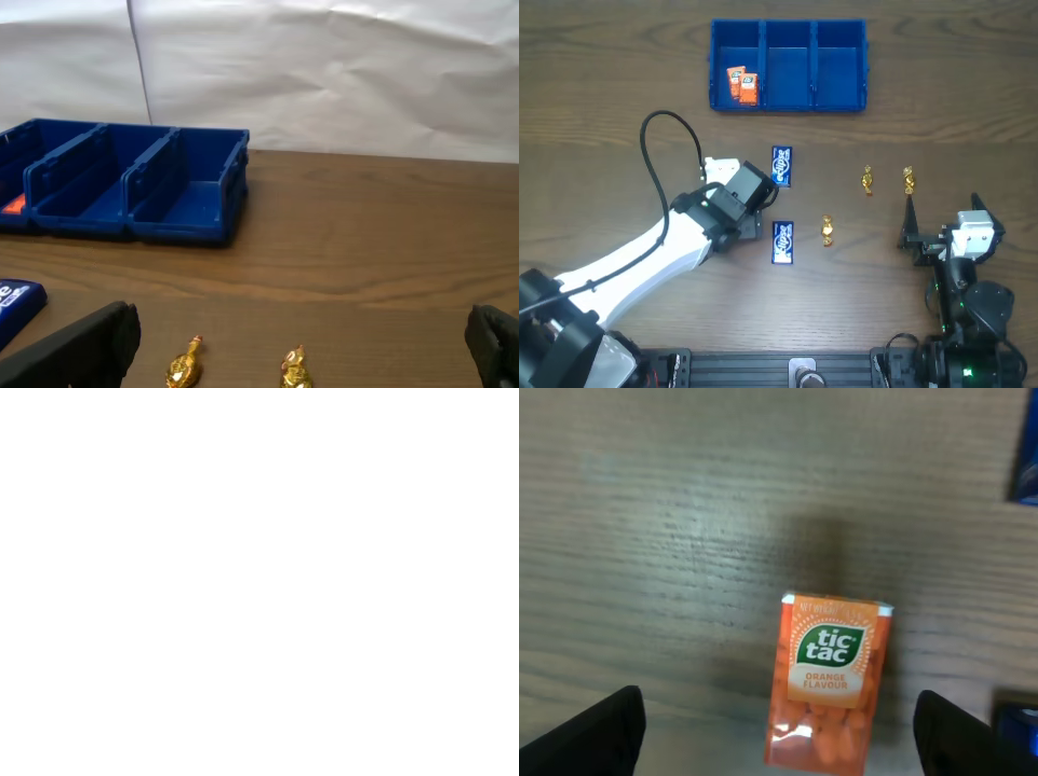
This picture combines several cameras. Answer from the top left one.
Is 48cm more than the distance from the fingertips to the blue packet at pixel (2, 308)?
yes
